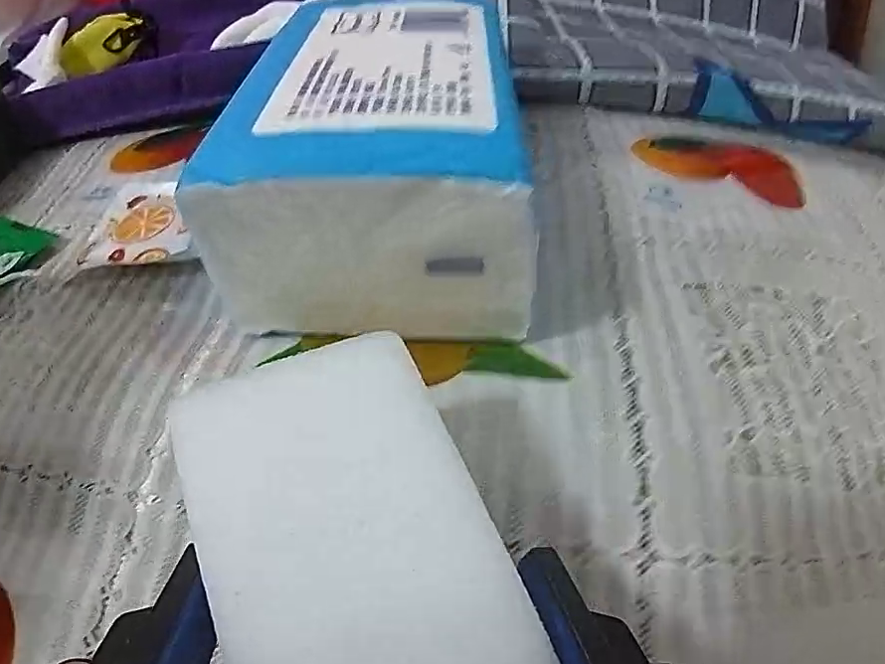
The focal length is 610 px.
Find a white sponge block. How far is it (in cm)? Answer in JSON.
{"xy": [384, 643], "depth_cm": 8.9}
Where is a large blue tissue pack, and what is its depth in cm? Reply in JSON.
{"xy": [356, 190], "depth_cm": 13.5}
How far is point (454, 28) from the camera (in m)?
0.186
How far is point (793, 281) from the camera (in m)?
0.177
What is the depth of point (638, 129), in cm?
24.3
